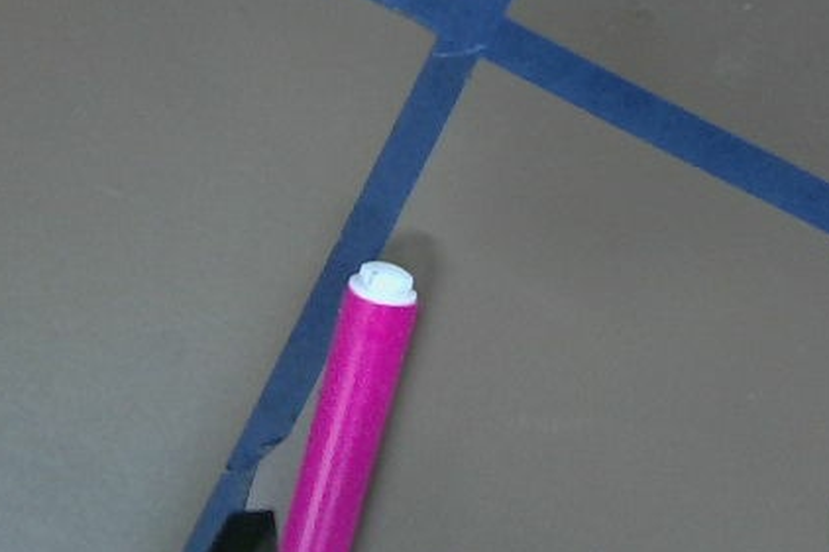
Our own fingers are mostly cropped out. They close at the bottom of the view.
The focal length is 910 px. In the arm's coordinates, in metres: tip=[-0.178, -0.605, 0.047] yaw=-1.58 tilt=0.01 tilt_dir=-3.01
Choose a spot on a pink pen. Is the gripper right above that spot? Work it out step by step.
Pink pen: at (382, 301)
Going straight down, the gripper lands at: (537, 429)
Offset right in the picture ~ -0.032 m
Offset up in the picture ~ 0.034 m
Picture right, in the arm's axes = (cos(yaw), sin(yaw)) = (cos(-1.58), sin(-1.58)) = (-0.009, -1.000)
Picture up, in the arm's axes = (-sin(yaw), cos(yaw)) = (1.000, -0.009)
Move = offset right * picture right + offset up * picture up = -0.032 * (-0.009, -1.000) + 0.034 * (1.000, -0.009) = (0.034, 0.032) m
Goal = tip + move = (-0.178, -0.605) + (0.034, 0.032) = (-0.144, -0.573) m
Length of the move = sqrt(0.034**2 + 0.032**2) = 0.047 m
Lined up (within 0.02 m)? 0.047 >= 0.02, so no
